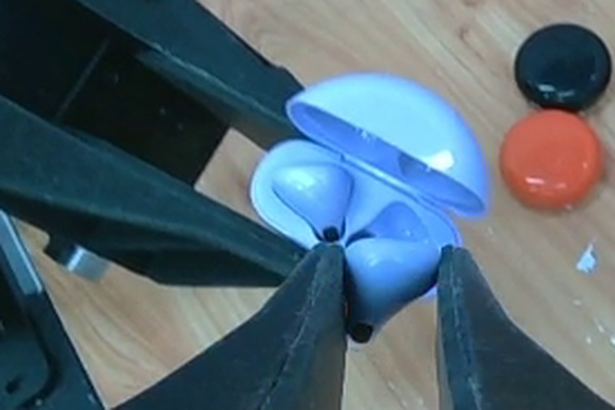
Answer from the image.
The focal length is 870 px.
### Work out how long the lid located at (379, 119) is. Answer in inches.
1.6

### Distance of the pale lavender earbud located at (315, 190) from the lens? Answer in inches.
7.3

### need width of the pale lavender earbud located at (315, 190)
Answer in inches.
0.6

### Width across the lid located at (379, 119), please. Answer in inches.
0.8

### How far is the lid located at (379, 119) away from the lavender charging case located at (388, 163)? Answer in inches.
0.4

